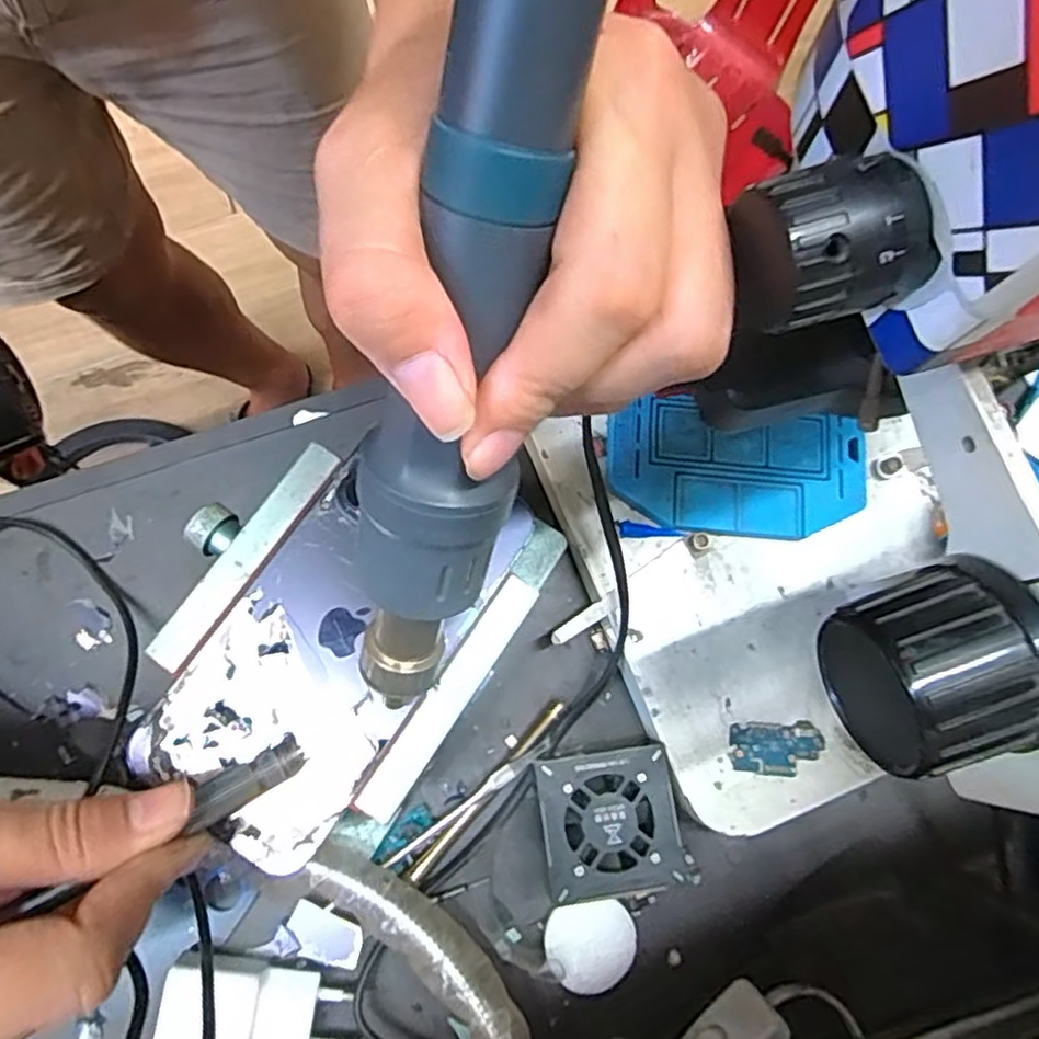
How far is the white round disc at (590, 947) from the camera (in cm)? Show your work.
Opposite edges: (591, 901), (591, 996)
Actual span ≈ 4.0 cm
Span in the image = 996 - 901 = 95 px
Focal length ≈ 740 px
Depth = focal length · actual span / span in the image = 740 · 4.0 / 95 = 31.2 cm
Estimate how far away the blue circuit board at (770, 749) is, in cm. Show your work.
Opposite edges: (727, 752), (825, 749)
Actual span ≈ 4.2 cm
Span in the image = √((825 - 727)² + (752 - 749)²) = 98 px
Depth = focal length · actual span / span in the image = 740 · 4.2 / 98 = 31.7 cm
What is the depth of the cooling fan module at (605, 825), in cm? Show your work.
Opposite edges: (602, 751), (624, 897)
Actual span ≈ 6.3 cm
Span in the image = √((624 - 602)² + (897 - 751)²) = 148 px
Depth = focal length · actual span / span in the image = 740 · 6.3 / 148 = 31.5 cm
